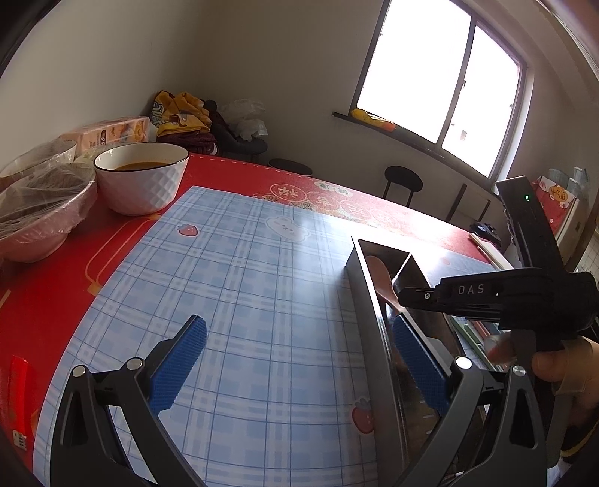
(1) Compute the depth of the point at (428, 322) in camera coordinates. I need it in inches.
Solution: 8.4in, roughly.
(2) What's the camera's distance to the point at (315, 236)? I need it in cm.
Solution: 33.5cm or so.
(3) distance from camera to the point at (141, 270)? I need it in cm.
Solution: It's about 19.1cm away.
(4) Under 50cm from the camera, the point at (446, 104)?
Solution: no
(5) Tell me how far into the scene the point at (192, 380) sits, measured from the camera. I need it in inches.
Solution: 5.1in, roughly.
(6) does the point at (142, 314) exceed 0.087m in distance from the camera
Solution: yes
